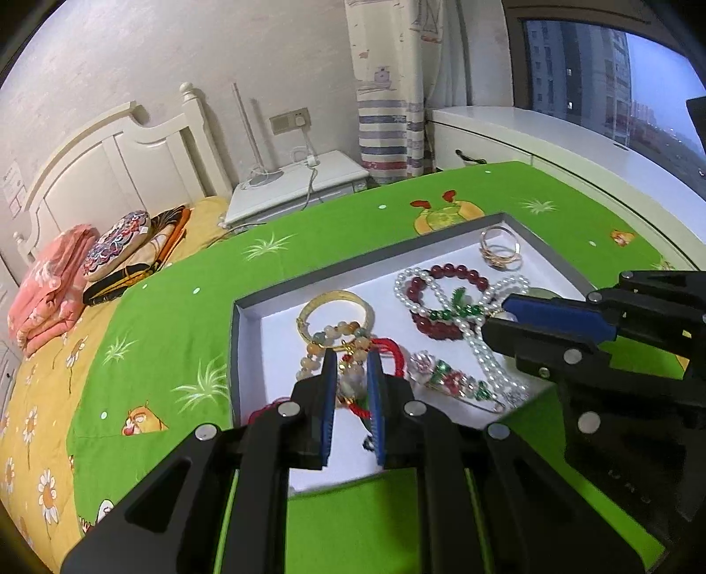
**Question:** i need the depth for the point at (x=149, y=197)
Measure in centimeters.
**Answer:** The point at (x=149, y=197) sits about 96.6 centimeters away.

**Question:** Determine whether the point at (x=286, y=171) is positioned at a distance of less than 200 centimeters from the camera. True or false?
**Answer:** True.

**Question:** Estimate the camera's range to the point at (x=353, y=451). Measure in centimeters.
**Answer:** Looks like 15.1 centimeters.

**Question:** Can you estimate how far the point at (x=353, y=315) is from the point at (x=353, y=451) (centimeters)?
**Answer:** Close to 11.3 centimeters.

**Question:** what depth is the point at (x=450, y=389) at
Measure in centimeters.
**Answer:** The point at (x=450, y=389) sits about 16.3 centimeters away.

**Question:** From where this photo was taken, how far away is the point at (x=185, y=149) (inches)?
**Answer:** Its depth is about 35.4 inches.

